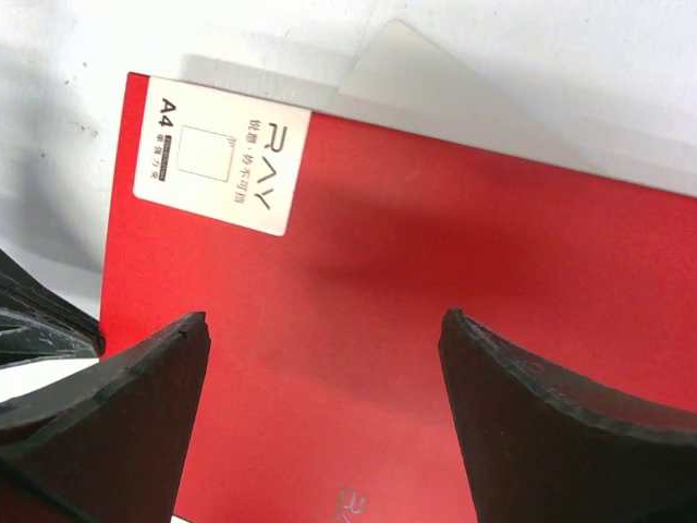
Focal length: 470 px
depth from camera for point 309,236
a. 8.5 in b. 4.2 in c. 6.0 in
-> a
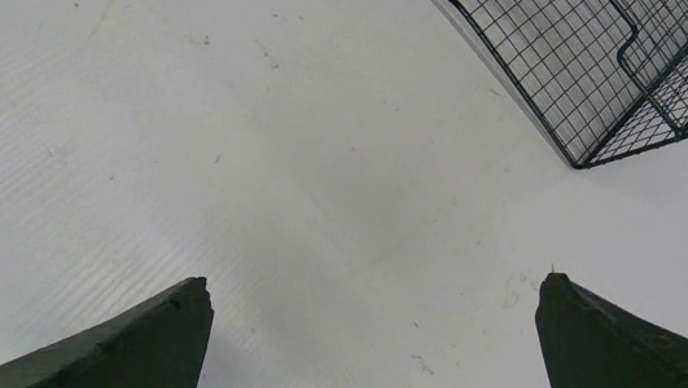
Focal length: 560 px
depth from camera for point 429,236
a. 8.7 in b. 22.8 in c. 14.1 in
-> c
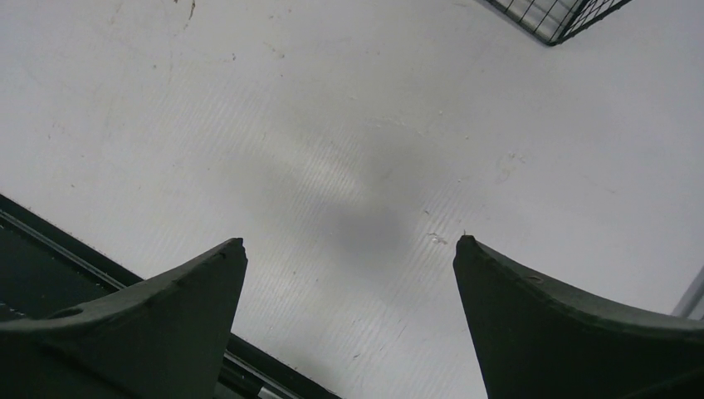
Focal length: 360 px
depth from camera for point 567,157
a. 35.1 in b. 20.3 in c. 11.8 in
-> c
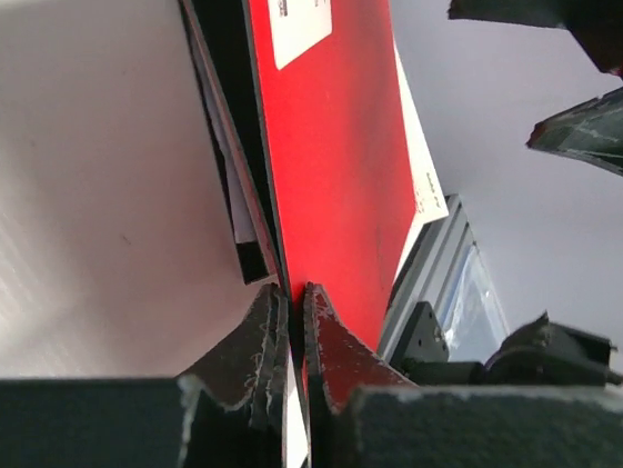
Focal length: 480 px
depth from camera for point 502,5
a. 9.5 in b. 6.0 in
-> a
